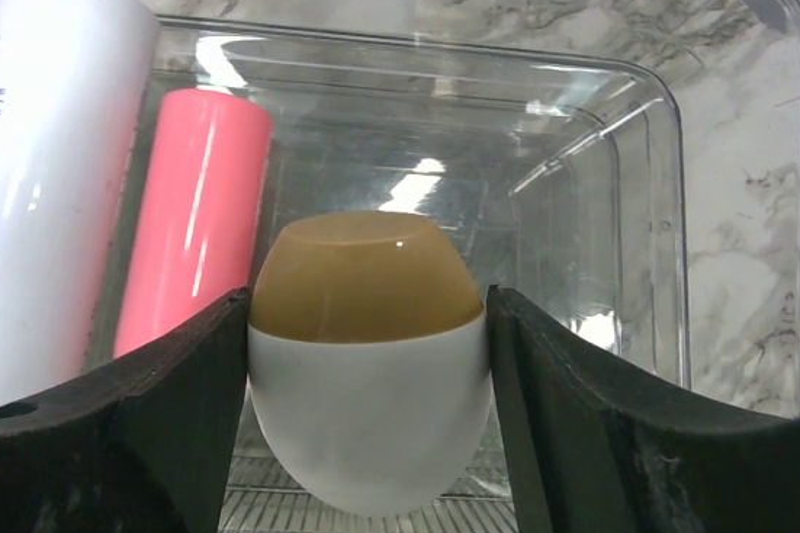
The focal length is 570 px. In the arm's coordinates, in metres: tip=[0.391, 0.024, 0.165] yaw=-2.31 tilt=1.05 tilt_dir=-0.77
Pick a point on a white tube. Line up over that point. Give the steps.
White tube: pixel (39, 138)
Where the gripper would land: (378, 305)
Error right in the image ≈ -0.088 m
Error up in the image ≈ 0.043 m
Image right, in the arm's axes = (cos(yaw), sin(yaw)) = (cos(-2.31), sin(-2.31)) = (-0.674, -0.739)
Image up, in the arm's axes = (-sin(yaw), cos(yaw)) = (0.739, -0.674)
Move = error right × image right + error up × image up = -0.088 × (-0.674, -0.739) + 0.043 × (0.739, -0.674) = (0.091, 0.036) m
Goal = tip + move = (0.391, 0.024) + (0.091, 0.036) = (0.482, 0.060) m
Length of the move = √(0.091² + 0.036²) = 0.098 m
Lined up to begin with (within 0.02 m)? 0.098 ≥ 0.02, so no
